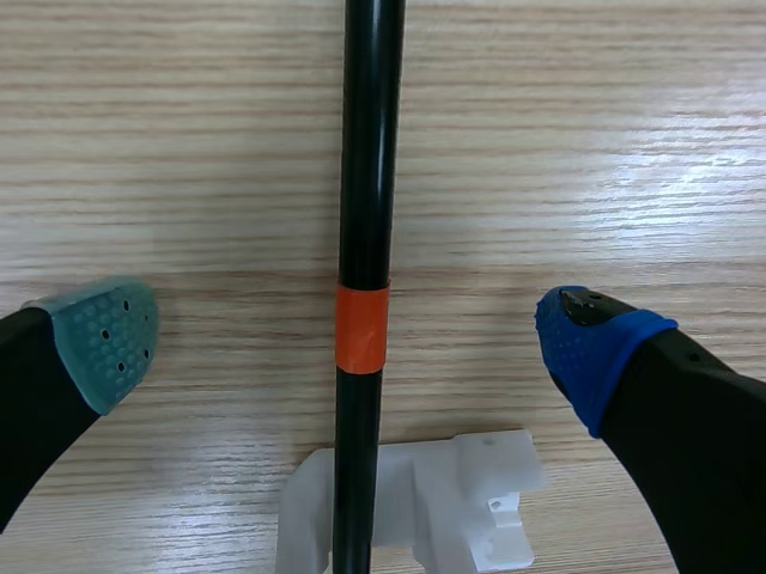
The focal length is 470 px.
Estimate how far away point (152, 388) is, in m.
0.15
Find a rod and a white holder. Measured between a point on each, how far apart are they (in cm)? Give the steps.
Rod: at (365, 179), depth ~ 10.1 cm
White holder: at (412, 504), depth ~ 15.5 cm
Difference in the image plane ~ 9.7 cm
Depth difference = 15.5 - 10.1 = 5.4 cm
Total distance = sqrt(difference in the image plane**2 + depth difference**2) = sqrt(9.7**2 + 5.4**2) = 11.1 cm
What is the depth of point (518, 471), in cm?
15.3
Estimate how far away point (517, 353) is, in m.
0.16
